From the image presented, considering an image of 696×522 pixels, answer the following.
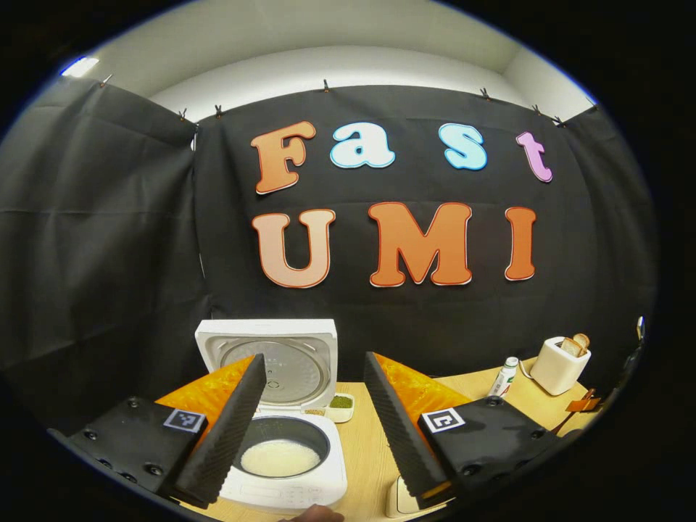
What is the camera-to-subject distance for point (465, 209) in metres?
0.68

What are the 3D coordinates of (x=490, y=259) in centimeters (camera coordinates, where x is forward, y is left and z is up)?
(66.1, -47.3, 0.6)

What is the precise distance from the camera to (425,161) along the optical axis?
70.2cm

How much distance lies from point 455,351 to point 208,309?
3.510 feet

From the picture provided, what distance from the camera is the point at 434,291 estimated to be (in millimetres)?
710

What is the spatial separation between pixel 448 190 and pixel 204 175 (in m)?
1.05

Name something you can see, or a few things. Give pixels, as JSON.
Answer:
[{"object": "bright light", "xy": [80, 67]}, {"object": "white wall", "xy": [321, 66]}, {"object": "rice cooker", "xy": [284, 464]}]

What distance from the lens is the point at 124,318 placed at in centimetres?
43.7

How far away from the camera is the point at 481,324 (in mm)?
664

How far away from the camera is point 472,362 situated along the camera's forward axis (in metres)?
0.67

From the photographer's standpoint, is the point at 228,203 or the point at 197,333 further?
the point at 228,203

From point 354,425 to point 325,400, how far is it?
246 mm

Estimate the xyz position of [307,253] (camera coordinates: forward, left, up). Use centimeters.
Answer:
(81.0, 14.4, 3.1)

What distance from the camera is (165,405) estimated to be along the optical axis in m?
0.06

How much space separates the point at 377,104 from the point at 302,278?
0.85 m

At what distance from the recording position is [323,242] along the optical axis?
79.2cm

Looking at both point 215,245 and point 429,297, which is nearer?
point 429,297

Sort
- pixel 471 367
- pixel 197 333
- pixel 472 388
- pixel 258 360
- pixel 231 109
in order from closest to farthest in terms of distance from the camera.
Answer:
1. pixel 258 360
2. pixel 197 333
3. pixel 472 388
4. pixel 471 367
5. pixel 231 109
